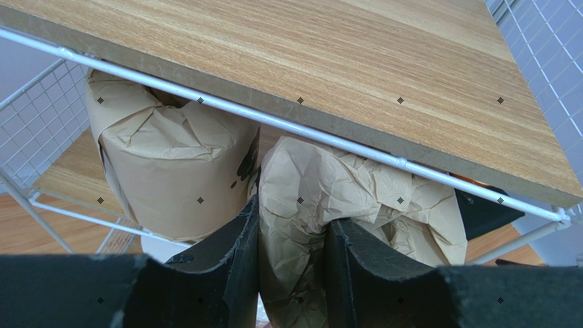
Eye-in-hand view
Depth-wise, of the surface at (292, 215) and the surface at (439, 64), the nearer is the surface at (292, 215).
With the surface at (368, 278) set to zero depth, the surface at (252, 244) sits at 1.5 in.
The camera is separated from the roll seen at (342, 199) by 4.4 in.
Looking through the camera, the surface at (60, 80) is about 8.8 in away.
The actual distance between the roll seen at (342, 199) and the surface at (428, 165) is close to 1.4 in.
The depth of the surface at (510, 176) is 4.2 in.
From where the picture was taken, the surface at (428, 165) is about 4.5 in away.
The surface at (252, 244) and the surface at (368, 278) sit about 1.9 in from each other.
